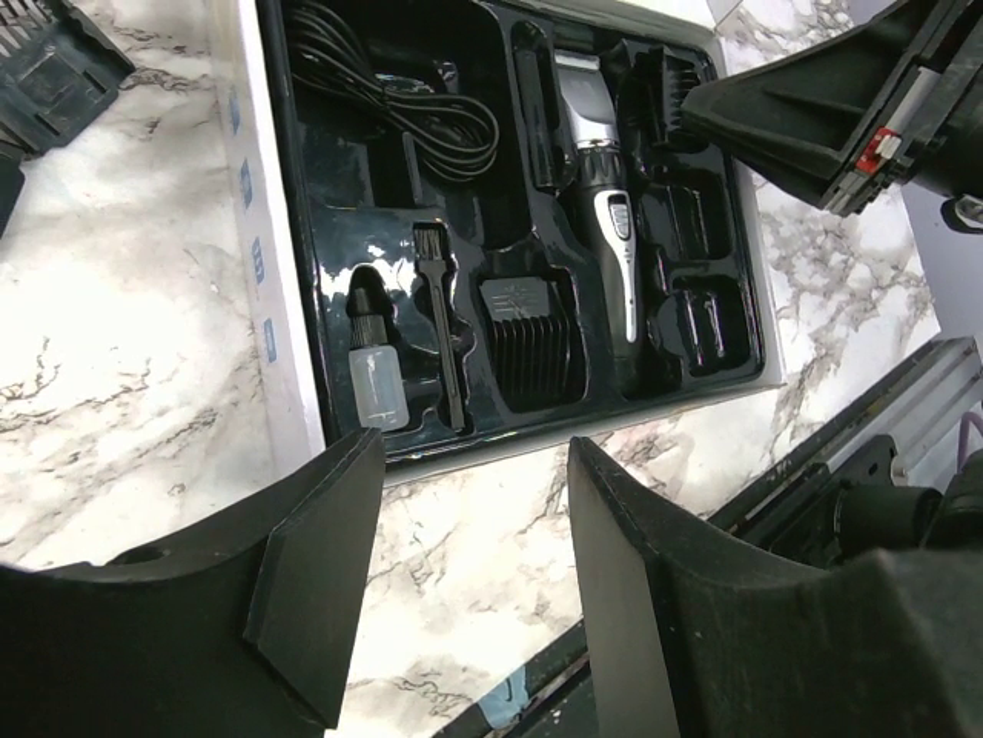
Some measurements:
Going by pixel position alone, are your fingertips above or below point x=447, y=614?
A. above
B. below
A
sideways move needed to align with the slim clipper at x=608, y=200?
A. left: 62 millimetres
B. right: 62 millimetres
B
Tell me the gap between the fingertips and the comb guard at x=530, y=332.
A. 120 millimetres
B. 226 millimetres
A
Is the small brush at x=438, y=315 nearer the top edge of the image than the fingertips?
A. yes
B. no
A
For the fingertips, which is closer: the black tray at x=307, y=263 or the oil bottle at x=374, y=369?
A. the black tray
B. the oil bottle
B
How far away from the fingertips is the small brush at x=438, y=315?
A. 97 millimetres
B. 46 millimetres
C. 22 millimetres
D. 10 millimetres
A
